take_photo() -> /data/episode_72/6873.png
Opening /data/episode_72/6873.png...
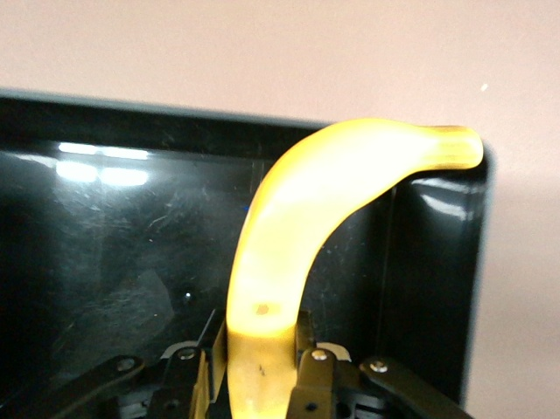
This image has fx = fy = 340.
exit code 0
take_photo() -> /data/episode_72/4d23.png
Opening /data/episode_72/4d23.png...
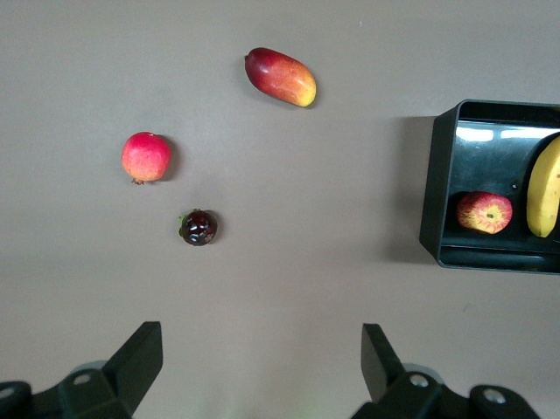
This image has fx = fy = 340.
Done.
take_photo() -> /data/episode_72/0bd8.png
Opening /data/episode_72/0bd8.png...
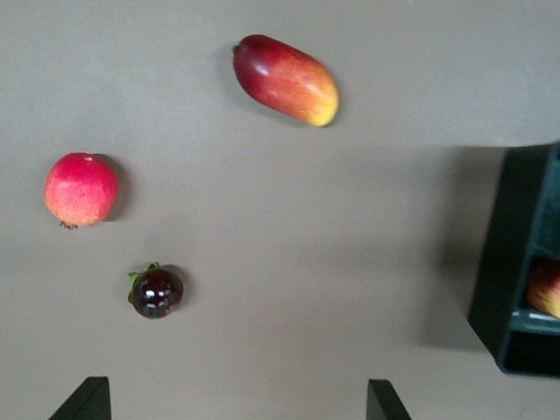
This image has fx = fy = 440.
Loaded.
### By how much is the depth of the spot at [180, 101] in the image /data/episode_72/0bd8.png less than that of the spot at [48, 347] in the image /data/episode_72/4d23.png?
16.4 cm

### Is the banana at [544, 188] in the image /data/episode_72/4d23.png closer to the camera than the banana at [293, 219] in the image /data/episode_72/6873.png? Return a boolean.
false

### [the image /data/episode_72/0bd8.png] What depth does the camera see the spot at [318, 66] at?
45.2 cm

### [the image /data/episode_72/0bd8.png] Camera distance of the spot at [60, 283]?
53.7 cm

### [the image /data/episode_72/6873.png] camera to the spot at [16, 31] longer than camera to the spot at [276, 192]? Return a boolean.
true

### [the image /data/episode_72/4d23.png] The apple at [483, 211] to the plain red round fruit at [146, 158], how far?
53.0 cm

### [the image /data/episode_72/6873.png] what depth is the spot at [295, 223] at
12.7 cm

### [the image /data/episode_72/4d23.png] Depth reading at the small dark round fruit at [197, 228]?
55.7 cm

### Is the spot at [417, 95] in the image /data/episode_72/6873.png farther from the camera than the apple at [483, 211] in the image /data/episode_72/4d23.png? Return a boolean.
false

